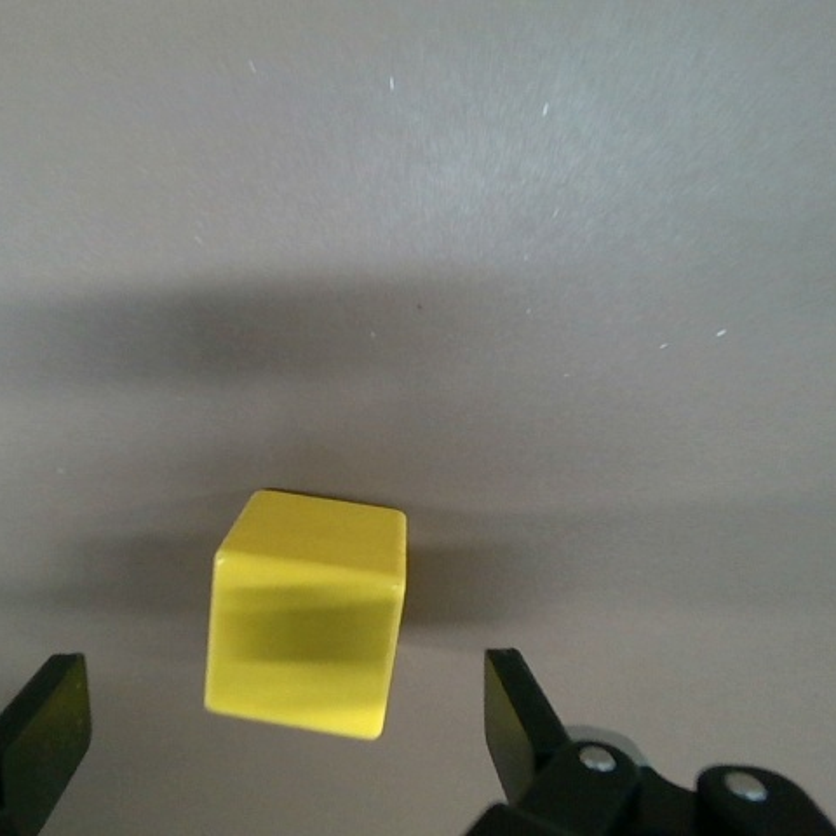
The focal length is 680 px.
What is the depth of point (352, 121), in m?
0.185
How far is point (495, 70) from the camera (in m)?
0.178
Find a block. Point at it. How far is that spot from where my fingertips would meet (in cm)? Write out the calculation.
Where the fingertips would meet: at (287, 666), depth: about 16.4 cm
Block: at (307, 615), depth: about 17.8 cm
Ahead = object depth - fingertip depth = 17.8 - 16.4 = 1.4 cm
Right of the fingertips: about 0.4 cm
Down from the fingertips: about -0.8 cm
Total distance = sqrt(ahead^2 + right^2 + down^2) = sqrt(1.4^2 + 0.4^2 + (-0.8)^2) = 1.7 cm
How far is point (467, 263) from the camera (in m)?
0.192
